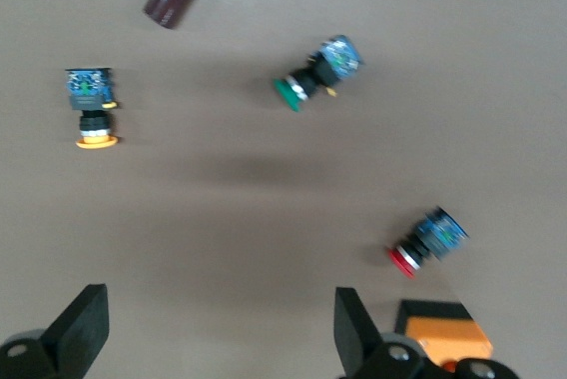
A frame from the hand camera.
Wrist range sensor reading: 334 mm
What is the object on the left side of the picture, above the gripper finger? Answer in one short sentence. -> It is a small electronic device with a blue circuit board and a black lens-like barrel ending in a yellow ring.
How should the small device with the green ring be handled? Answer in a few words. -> Gently, without touching the exposed circuitry.
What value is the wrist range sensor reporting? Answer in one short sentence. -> The wrist range sensor reads 334 mm.
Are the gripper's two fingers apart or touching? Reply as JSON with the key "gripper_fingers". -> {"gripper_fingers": "apart"}
Sideways adjustment for the point near (x=427, y=244)? Roughly is fine. Answer in a sentence. -> That's 202 mm to the right.
